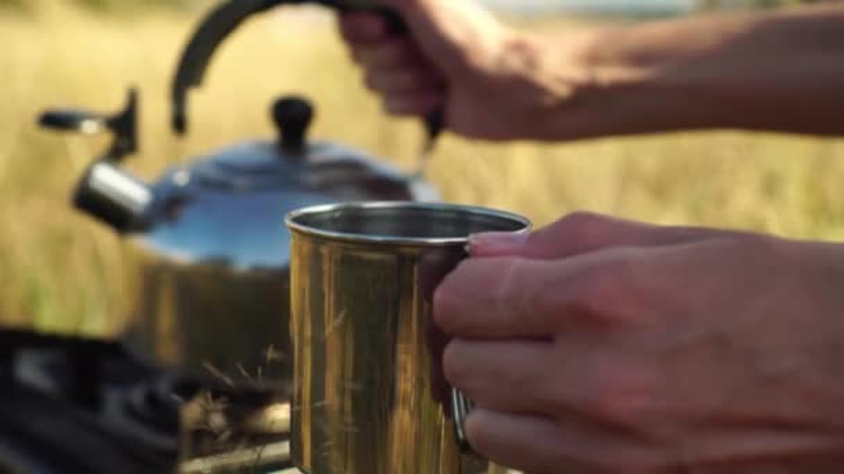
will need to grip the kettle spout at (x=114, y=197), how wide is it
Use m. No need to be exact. 0.03
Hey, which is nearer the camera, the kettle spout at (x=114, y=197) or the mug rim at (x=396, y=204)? mug rim
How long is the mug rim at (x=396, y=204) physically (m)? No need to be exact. 0.08
